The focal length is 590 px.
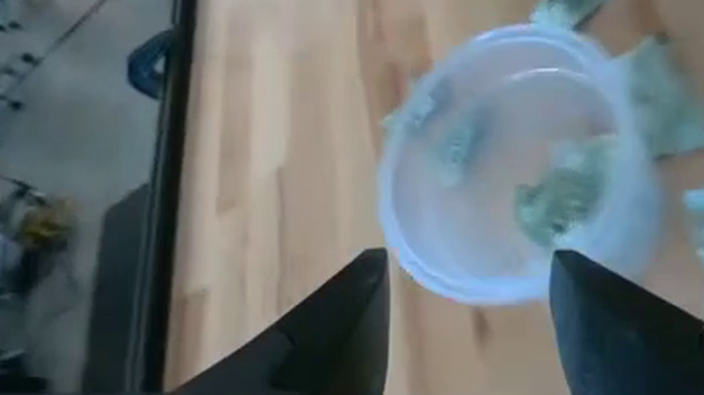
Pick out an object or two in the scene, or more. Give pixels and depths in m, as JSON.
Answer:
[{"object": "translucent cup", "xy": [513, 168], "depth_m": 0.297}]

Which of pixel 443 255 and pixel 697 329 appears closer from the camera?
pixel 697 329

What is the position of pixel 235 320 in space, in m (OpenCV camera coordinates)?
(-0.079, 0.085, 0.422)

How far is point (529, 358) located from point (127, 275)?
221.5 centimetres

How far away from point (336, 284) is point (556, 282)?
0.127 ft

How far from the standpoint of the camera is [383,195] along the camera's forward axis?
0.785 feet

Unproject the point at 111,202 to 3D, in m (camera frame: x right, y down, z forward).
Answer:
(-1.007, 0.020, 2.595)

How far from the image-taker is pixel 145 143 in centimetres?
255.8

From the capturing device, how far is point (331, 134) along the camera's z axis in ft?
1.346

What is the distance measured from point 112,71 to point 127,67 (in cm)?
269.0

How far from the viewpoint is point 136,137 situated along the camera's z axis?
265.0cm

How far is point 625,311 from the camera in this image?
0.249 ft

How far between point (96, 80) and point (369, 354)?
340.1 centimetres

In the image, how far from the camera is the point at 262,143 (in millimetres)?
465

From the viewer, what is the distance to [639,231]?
22.1cm

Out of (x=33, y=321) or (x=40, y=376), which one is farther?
(x=33, y=321)

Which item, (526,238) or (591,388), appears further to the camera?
(526,238)

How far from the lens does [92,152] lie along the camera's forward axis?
290.6 cm
